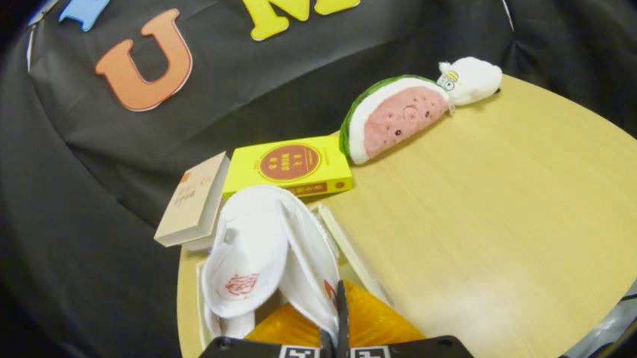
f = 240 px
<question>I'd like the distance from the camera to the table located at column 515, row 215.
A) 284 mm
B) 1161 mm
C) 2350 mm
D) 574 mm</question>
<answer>A)</answer>
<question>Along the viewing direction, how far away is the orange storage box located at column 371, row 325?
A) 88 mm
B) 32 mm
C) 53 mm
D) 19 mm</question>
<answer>A)</answer>
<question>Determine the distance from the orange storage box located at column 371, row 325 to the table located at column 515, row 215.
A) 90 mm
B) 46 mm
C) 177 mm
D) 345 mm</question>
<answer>D)</answer>
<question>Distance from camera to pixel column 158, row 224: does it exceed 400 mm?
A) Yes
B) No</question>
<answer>A)</answer>
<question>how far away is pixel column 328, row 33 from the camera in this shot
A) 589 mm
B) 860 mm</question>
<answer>A)</answer>
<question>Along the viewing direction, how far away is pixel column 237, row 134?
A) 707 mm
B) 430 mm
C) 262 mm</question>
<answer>A)</answer>
